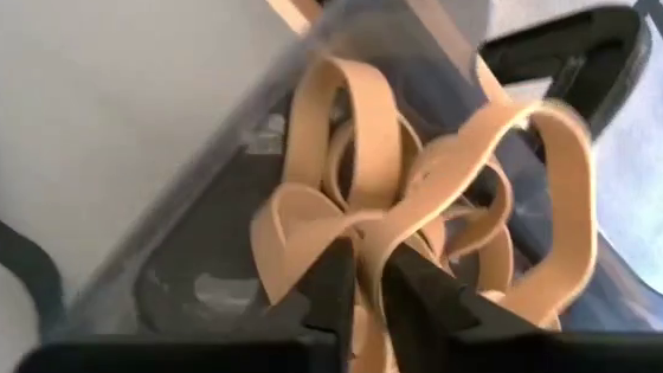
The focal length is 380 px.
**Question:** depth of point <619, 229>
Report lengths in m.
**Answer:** Around 1.425 metres.

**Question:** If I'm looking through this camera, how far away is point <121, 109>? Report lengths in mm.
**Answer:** I'd estimate 130 millimetres.

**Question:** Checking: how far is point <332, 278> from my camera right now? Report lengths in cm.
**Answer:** Its depth is about 7.8 centimetres.

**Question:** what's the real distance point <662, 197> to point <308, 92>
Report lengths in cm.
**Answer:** About 185.2 centimetres, straight-line.

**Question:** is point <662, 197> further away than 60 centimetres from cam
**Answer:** yes

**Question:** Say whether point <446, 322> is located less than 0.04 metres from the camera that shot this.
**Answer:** no

